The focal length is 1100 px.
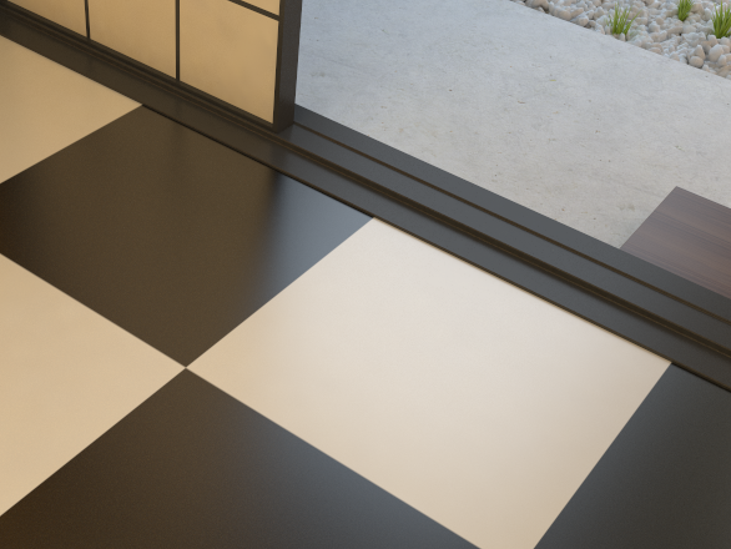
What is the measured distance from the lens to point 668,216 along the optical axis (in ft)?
8.16

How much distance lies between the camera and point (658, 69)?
3.24 meters

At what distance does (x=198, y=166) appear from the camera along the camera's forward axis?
240 cm

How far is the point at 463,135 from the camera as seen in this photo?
113 inches

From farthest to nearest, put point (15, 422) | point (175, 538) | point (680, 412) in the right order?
point (680, 412) → point (15, 422) → point (175, 538)

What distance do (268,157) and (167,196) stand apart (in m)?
0.26

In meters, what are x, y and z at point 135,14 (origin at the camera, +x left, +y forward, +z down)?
(0.55, 2.60, -0.62)

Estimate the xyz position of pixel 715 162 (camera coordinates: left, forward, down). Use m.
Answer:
(-0.88, 2.87, -0.28)

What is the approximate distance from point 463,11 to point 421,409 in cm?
184

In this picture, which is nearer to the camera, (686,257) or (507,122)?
(686,257)

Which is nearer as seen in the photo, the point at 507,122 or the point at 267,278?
the point at 267,278

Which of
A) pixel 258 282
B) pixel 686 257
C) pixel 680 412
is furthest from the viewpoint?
pixel 686 257

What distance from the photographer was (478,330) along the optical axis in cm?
208

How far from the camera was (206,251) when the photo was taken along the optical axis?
7.14ft

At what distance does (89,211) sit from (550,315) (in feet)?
3.12

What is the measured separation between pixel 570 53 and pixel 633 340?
140cm

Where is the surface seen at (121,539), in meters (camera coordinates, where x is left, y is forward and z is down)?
(0.37, 1.63, 0.40)

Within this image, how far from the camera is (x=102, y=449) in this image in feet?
5.76

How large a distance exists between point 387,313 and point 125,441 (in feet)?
1.87

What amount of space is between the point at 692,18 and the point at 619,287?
1.67m

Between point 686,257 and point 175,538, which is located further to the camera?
point 686,257

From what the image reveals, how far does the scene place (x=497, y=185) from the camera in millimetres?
2698

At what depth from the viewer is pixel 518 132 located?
2894 millimetres
